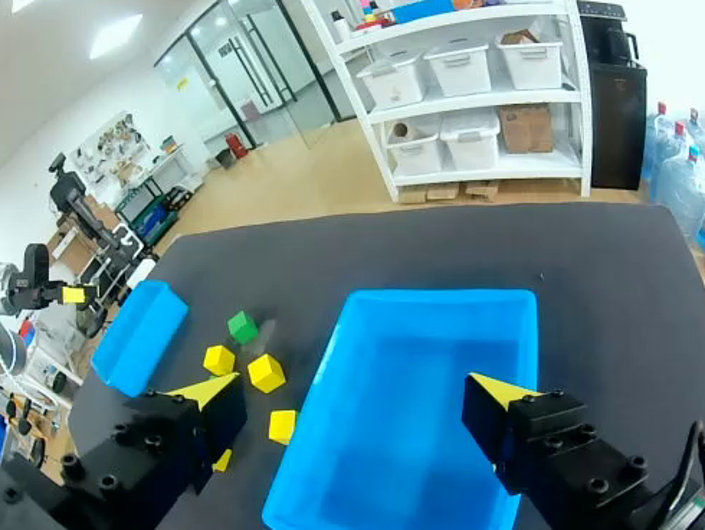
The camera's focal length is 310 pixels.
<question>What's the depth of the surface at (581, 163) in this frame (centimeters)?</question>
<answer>Approximately 110.8 cm</answer>
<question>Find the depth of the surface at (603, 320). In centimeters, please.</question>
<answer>Approximately 22.3 cm</answer>
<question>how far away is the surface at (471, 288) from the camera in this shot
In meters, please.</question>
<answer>Approximately 0.325 m</answer>
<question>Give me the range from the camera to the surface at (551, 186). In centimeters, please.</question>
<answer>Approximately 133.2 cm</answer>
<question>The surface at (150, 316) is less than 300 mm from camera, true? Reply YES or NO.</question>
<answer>NO</answer>
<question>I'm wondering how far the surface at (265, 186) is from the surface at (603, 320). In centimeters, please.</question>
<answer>Approximately 300.1 cm</answer>
